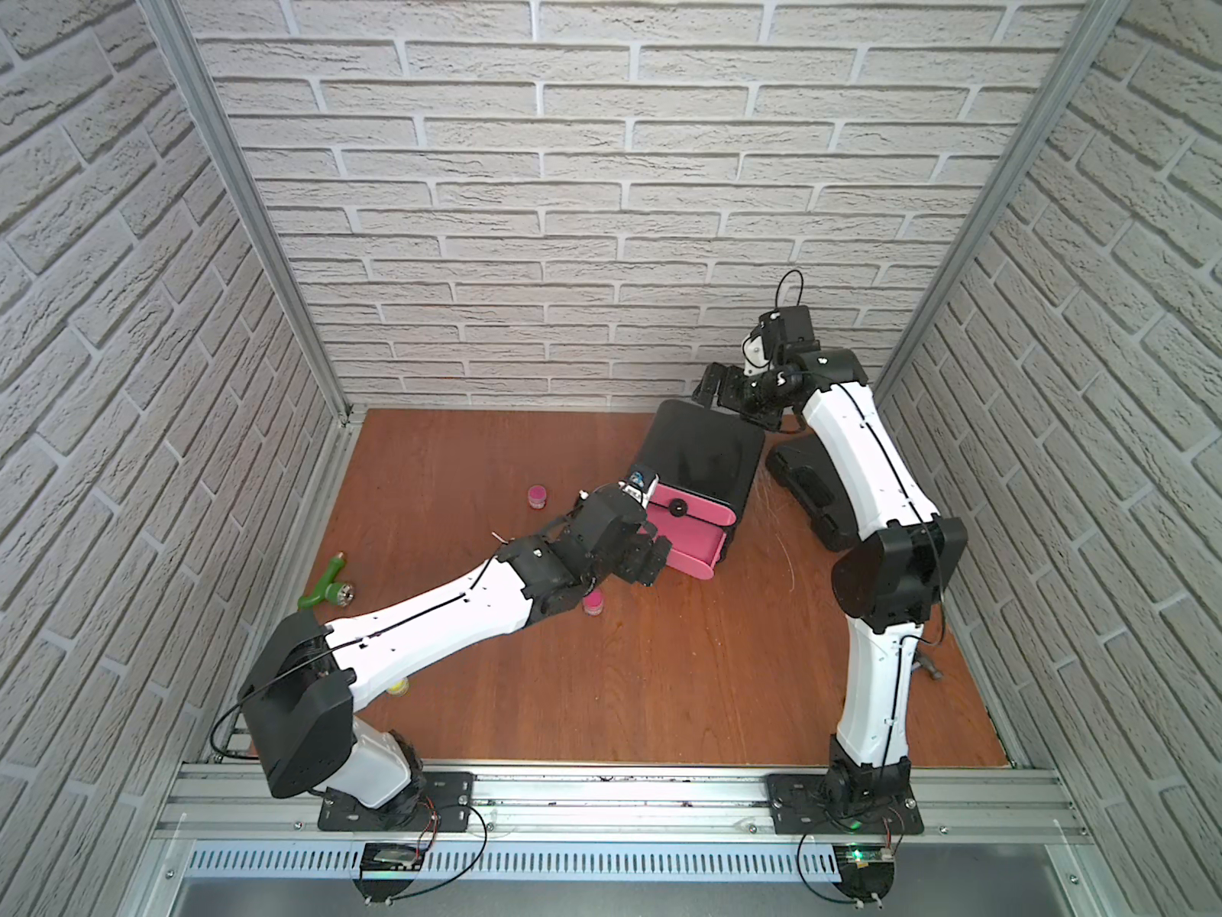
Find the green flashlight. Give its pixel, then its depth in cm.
(328, 590), 92.4 cm
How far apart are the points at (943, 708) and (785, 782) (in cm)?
29.2
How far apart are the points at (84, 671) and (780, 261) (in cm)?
115.8
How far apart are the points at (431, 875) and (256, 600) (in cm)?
53.6
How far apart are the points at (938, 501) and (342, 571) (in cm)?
110.0
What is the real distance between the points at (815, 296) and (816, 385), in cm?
51.4
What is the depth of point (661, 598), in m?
0.954
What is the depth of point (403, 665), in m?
0.463
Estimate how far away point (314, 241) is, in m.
0.969
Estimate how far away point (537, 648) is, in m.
0.900
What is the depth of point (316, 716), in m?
0.405
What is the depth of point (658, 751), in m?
0.804
